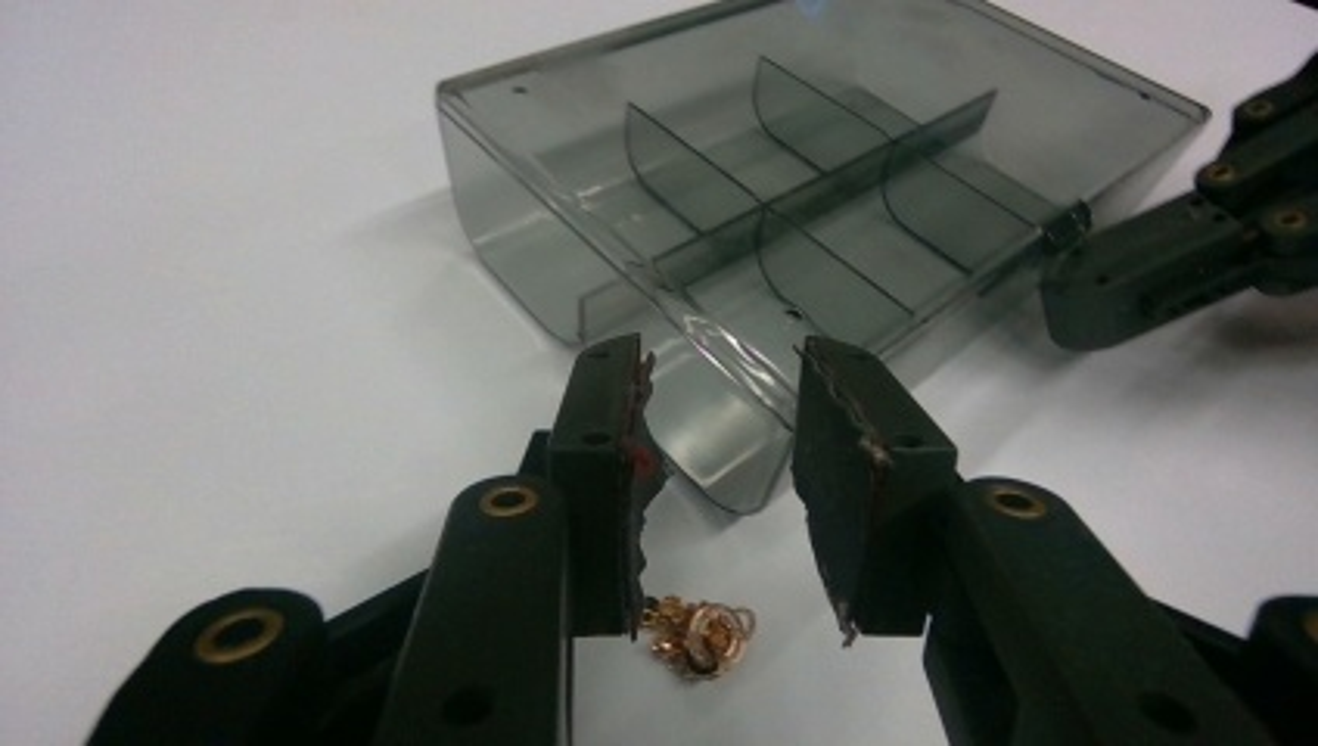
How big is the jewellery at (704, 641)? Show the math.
Real span ~ 1.8 cm
Endpoints: (655, 633), (744, 648)
Apparent span = sqrt((744 - 655)**2 + (648 - 633)**2) = 90 px
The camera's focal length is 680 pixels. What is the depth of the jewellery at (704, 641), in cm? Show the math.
Distance = focal length * real span / apparent span = 680 * 1.8 / 90 = 13.6 cm
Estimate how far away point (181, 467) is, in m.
0.150
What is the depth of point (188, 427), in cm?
15.6
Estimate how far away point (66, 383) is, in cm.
16.0
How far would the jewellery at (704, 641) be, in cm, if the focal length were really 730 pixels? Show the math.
Distance = focal length * real span / apparent span = 730 * 1.8 / 90 = 14.6 cm
